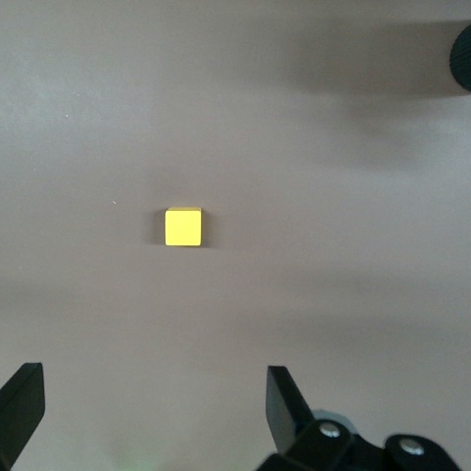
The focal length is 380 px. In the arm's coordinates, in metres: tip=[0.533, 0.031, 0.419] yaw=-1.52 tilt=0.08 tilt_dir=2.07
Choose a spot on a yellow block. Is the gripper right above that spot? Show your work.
Yellow block: at (183, 226)
Spot straight below the gripper: (192, 239)
Error right in the picture ≈ -0.012 m
Error up in the picture ≈ 0.020 m
Picture right, in the arm's axes = (cos(yaw), sin(yaw)) = (cos(-1.52), sin(-1.52)) = (0.051, -0.999)
Picture up, in the arm's axes = (-sin(yaw), cos(yaw)) = (0.999, 0.051)
Move = error right × picture right + error up × picture up = -0.012 × (0.051, -0.999) + 0.020 × (0.999, 0.051) = (0.019, 0.013) m
Goal = tip + move = (0.533, 0.031) + (0.019, 0.013) = (0.552, 0.044) m
Distance to move = √(0.019² + 0.013²) = 0.023 m
Lined up (within 0.02 m)? 0.023 ≥ 0.02, so no
